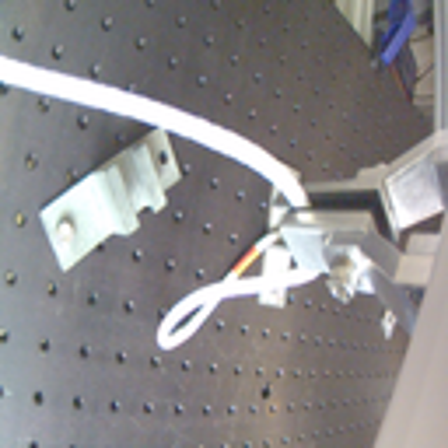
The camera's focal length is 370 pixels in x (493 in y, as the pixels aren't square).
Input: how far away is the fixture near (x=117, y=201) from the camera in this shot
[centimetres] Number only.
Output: 18.7
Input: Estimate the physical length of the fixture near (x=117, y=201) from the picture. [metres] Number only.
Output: 0.087
